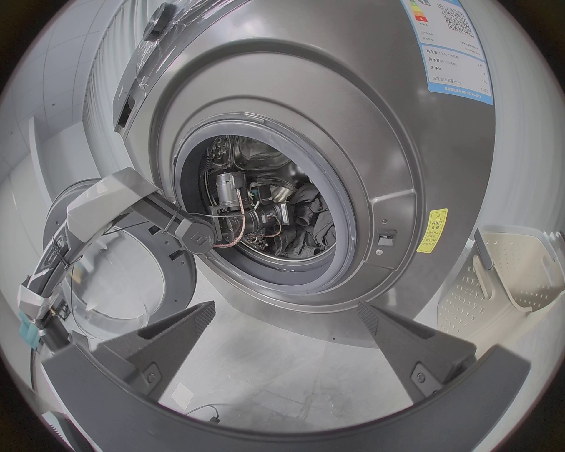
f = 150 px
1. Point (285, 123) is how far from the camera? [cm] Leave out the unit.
12.2
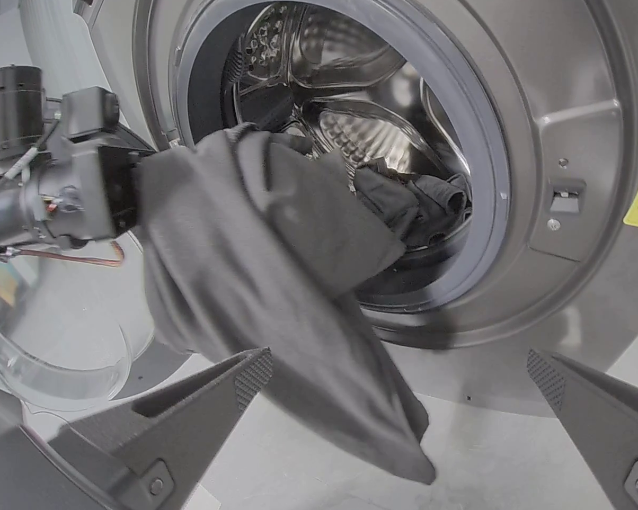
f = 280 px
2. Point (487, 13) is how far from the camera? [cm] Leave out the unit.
7.5
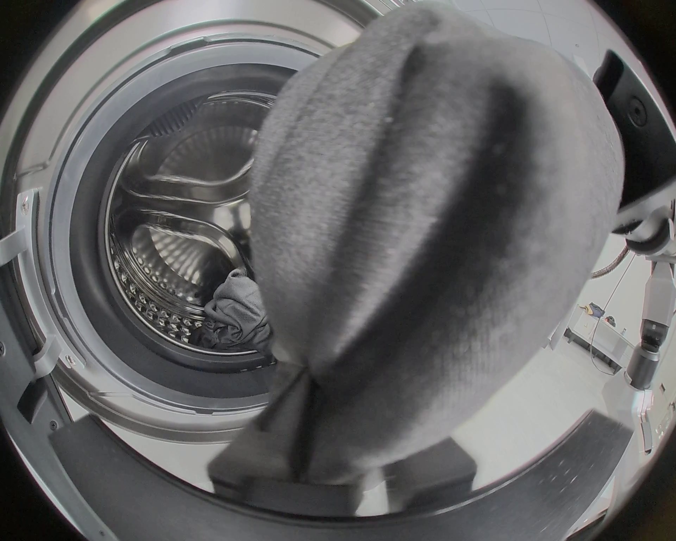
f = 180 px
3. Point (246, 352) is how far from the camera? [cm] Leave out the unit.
22.3
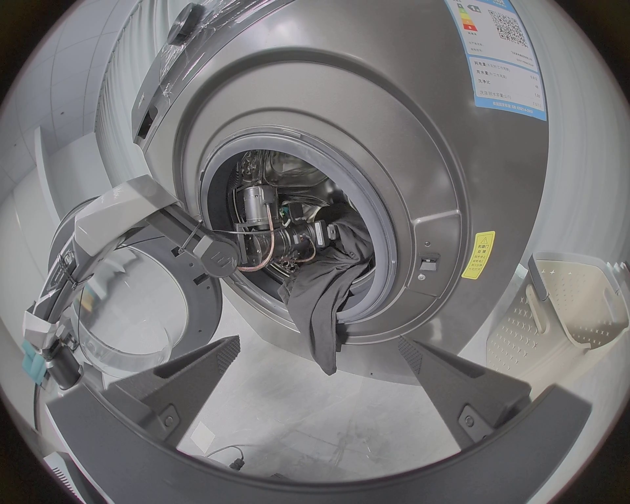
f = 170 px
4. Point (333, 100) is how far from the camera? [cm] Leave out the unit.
10.4
